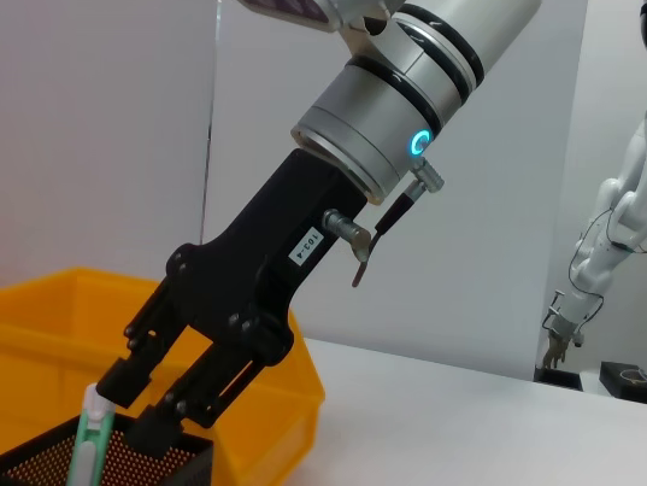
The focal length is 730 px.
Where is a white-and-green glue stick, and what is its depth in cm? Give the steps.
Pixel: (92, 438)
Edges: (76, 433), (109, 440)
Size in pixels = sqrt((109 - 76)**2 + (440 - 433)**2) = 34 px
Real size ~ 1.6 cm
Distance from the camera = focal length * real size / size in pixels = 730 * 1.6 / 34 = 34.4 cm
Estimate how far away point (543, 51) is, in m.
0.761
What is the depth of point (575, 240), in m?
2.446
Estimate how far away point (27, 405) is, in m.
0.446
